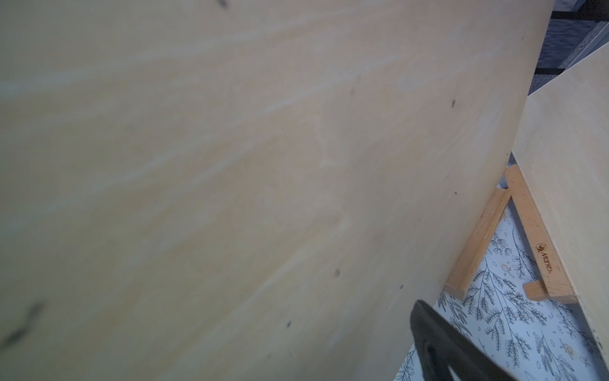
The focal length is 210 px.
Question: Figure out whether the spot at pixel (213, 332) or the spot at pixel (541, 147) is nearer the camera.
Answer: The spot at pixel (213, 332) is closer to the camera.

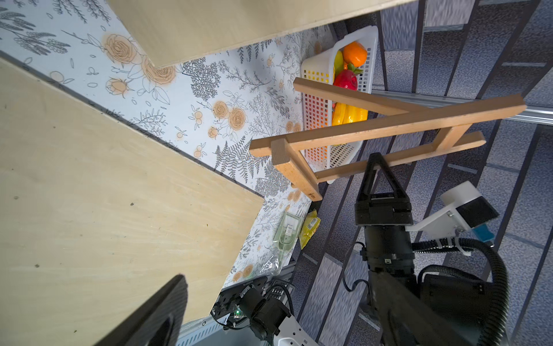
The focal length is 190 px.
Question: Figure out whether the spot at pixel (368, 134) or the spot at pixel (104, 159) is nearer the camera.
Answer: The spot at pixel (368, 134) is closer to the camera.

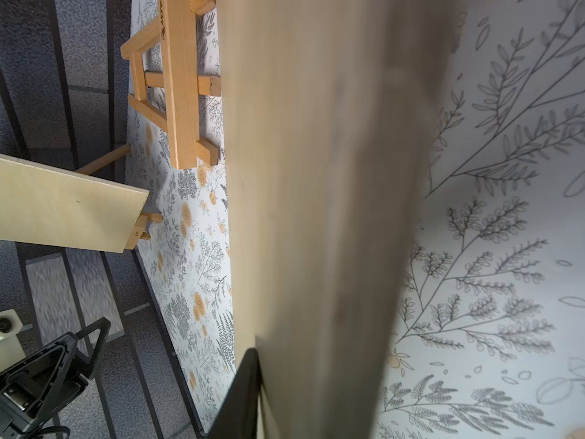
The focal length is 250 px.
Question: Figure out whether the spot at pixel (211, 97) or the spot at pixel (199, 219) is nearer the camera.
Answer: The spot at pixel (211, 97) is closer to the camera.

